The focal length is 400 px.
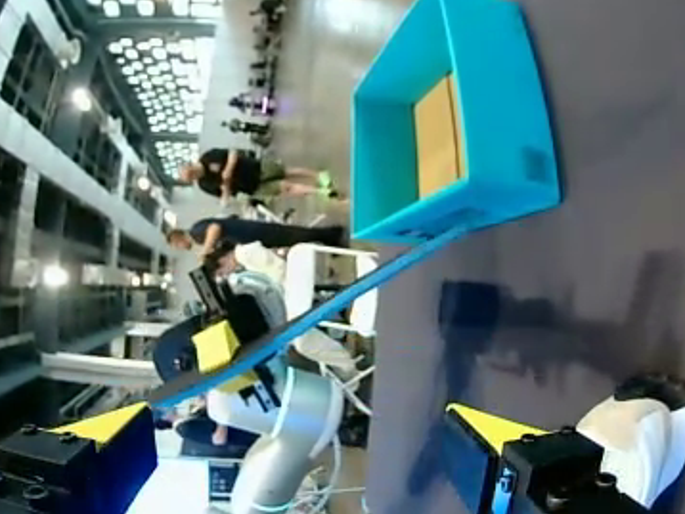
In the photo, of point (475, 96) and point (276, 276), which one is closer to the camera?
point (475, 96)

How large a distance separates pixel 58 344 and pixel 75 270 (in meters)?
1.394

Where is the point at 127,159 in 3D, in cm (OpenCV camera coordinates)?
(-408.9, -191.5, 679.7)

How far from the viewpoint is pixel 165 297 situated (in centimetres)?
699.4

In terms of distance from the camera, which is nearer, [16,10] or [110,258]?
[16,10]

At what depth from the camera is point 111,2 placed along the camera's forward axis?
5.247m

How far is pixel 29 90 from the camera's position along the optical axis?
439.7 cm

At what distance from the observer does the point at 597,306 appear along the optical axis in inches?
14.32

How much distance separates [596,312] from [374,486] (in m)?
0.748

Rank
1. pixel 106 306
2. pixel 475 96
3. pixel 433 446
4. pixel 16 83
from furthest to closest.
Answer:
pixel 106 306 > pixel 16 83 > pixel 433 446 > pixel 475 96

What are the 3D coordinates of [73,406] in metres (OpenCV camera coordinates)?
(-4.594, 2.602, 5.494)

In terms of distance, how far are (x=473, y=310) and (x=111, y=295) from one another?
7481mm

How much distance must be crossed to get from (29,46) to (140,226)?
398.3 cm

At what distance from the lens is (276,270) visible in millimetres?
2643

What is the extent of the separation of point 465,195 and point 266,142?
7.110 meters

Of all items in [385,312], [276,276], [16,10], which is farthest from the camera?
[16,10]

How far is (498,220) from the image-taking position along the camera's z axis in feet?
1.737

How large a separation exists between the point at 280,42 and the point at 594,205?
7.504m

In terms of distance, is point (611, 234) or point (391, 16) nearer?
point (611, 234)

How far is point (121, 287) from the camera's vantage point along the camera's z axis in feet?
21.865

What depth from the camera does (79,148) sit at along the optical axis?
5.968m

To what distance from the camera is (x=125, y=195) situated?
682.8 cm

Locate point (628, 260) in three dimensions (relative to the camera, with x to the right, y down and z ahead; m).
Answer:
(0.286, 0.002, 0.327)
